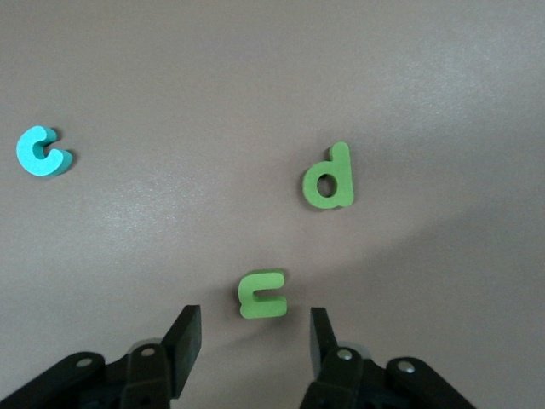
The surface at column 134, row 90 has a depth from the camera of 17cm.
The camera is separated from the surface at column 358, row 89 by 17cm.
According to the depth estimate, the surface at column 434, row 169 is 17cm from the camera.
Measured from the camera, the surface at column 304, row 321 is 18cm away.
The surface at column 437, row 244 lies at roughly 17cm from the camera.
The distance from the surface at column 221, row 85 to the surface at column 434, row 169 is 12cm.
